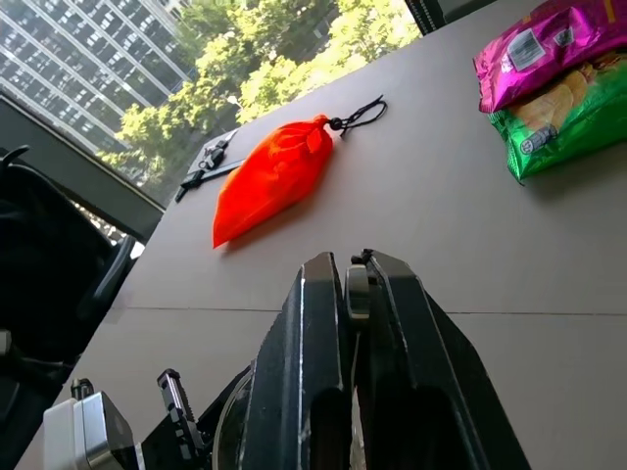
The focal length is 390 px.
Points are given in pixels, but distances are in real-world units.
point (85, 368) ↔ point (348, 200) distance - 19 inches.
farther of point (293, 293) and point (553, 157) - Point (553, 157).
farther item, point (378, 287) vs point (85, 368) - Point (85, 368).
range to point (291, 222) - 18 inches.
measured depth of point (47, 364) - 34 inches.
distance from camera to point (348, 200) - 16 inches.
